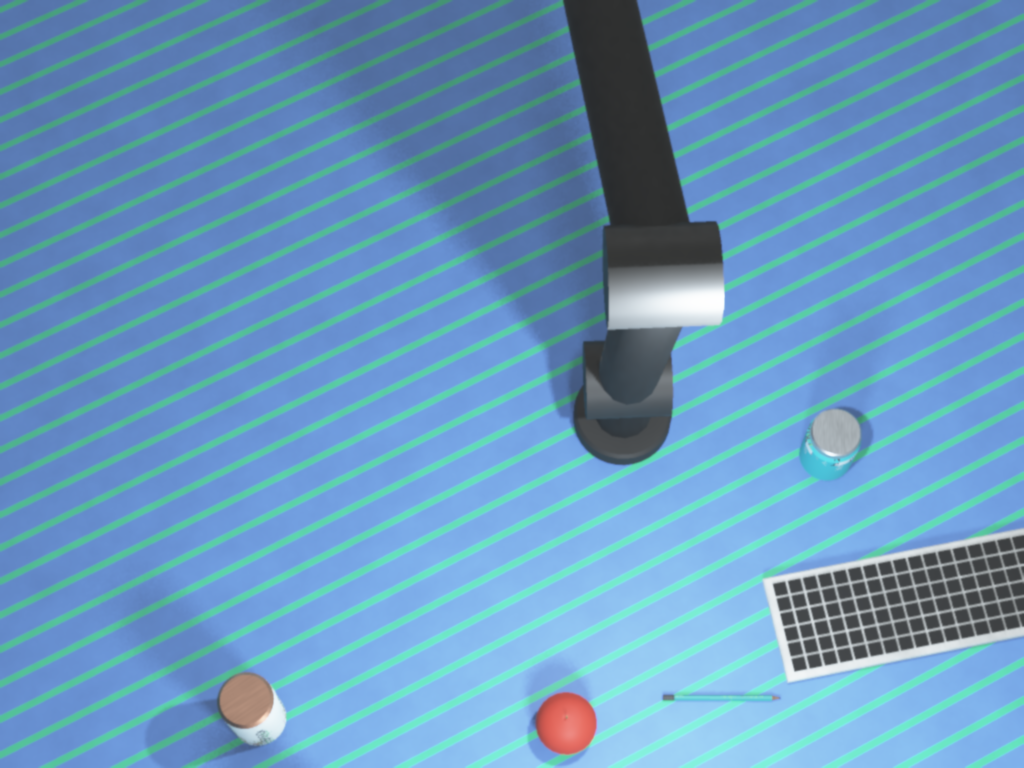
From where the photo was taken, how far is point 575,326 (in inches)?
97.80

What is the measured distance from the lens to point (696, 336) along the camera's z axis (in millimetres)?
2477

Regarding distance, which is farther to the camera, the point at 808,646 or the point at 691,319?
the point at 808,646

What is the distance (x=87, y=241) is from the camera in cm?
253.4

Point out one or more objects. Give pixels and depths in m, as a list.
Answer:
- keyboard (898, 605): 2.337 m
- pencil (719, 697): 2.308 m

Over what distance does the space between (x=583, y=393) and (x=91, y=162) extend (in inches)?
29.27

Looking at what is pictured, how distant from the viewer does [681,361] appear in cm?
246.6

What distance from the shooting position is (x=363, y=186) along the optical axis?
255.7cm

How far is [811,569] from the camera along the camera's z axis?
92.74 inches

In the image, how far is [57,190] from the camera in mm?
2560

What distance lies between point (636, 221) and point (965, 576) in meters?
0.85

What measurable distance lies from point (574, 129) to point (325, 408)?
51.3 cm

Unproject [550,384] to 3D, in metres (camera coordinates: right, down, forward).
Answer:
(0.049, 0.001, 2.457)

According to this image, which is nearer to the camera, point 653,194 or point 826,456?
point 653,194

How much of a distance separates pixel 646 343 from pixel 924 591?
66.3cm

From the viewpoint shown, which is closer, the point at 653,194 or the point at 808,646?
the point at 653,194

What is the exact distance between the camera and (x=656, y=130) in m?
1.79

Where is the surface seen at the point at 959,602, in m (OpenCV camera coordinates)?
(0.546, 0.267, 2.334)
